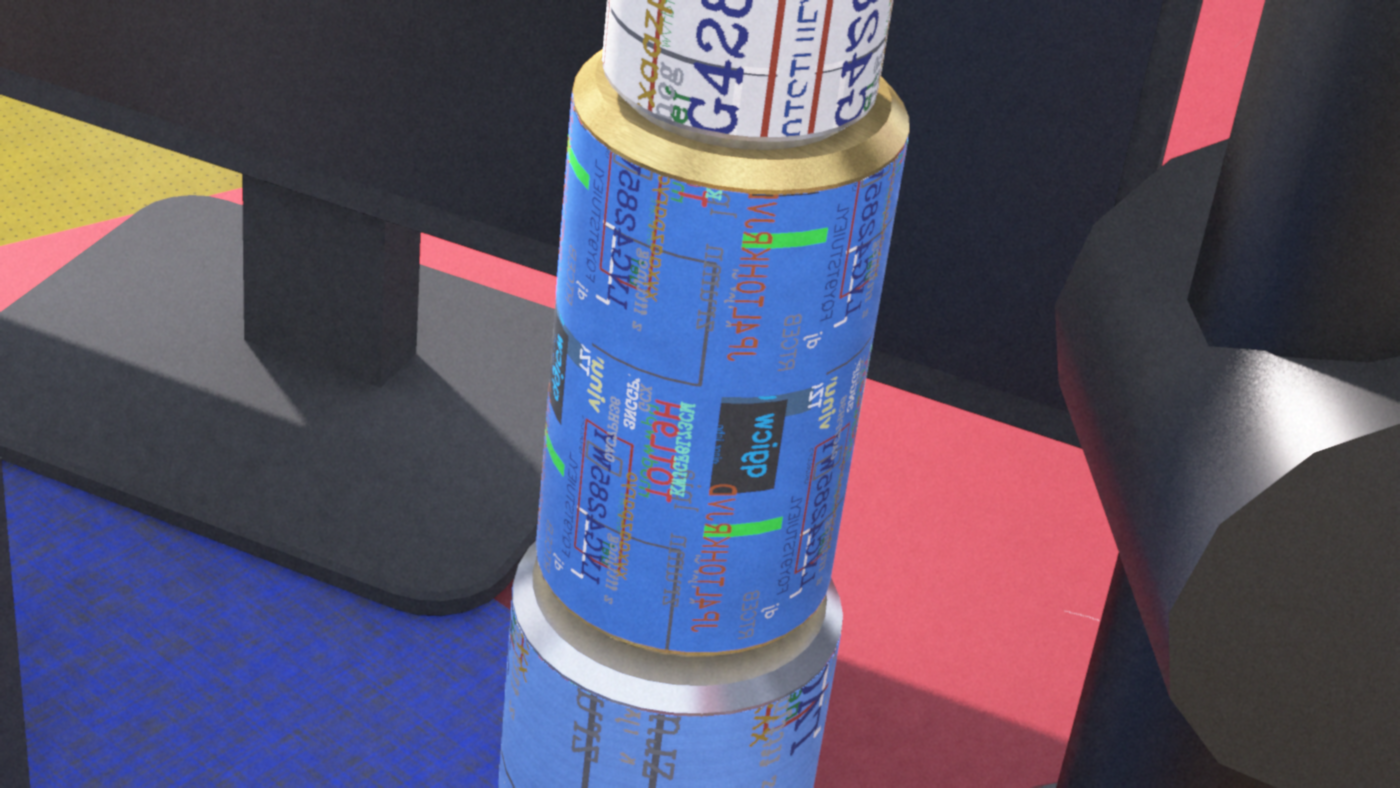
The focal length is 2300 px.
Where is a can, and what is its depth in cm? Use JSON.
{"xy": [708, 371], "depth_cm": 44.6}
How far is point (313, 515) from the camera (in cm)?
73.3
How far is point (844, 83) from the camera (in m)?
0.42
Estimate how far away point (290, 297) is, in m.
0.79
